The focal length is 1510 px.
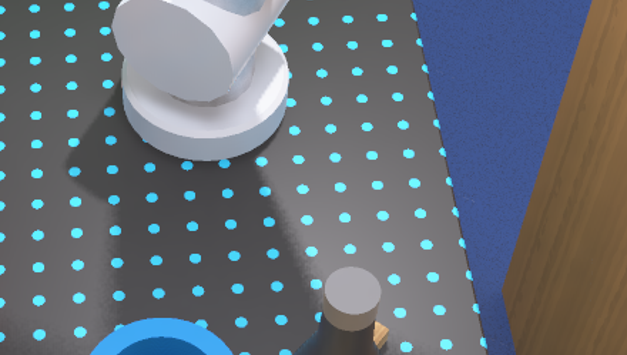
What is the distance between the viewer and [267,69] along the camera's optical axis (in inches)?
45.28

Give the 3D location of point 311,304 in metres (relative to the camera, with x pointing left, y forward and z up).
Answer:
(0.001, 1.066, -0.090)

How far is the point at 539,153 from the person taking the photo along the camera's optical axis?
203.5cm

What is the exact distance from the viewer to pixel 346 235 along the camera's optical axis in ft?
3.622

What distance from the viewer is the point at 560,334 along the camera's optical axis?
164.9 cm

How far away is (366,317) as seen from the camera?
31.38 inches

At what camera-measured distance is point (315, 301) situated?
1068mm

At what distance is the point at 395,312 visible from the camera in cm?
106.7

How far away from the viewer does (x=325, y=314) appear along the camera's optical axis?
80.6 cm

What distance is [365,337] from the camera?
816 millimetres
